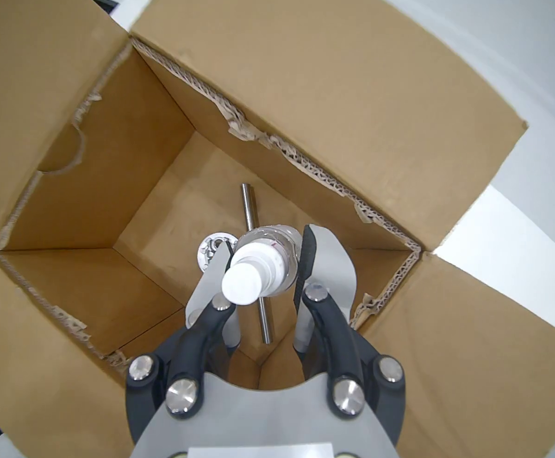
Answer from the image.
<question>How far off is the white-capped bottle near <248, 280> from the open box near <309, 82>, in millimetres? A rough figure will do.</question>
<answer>About 163 mm</answer>
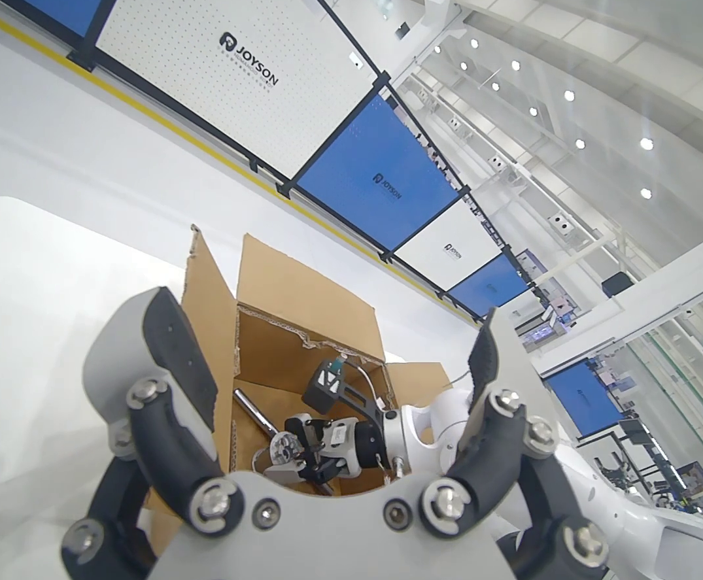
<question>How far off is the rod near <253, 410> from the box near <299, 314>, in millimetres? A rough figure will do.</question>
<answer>About 171 mm</answer>
